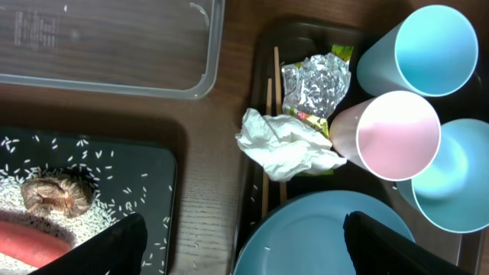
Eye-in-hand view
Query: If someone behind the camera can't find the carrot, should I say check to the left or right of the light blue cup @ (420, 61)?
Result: left
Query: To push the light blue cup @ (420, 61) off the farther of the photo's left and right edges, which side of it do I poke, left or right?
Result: right
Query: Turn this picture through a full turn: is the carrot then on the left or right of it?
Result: left
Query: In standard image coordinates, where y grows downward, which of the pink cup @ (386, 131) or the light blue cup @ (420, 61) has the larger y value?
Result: the pink cup
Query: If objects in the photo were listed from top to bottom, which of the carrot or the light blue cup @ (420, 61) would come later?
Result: the carrot
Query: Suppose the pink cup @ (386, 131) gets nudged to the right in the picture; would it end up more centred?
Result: no
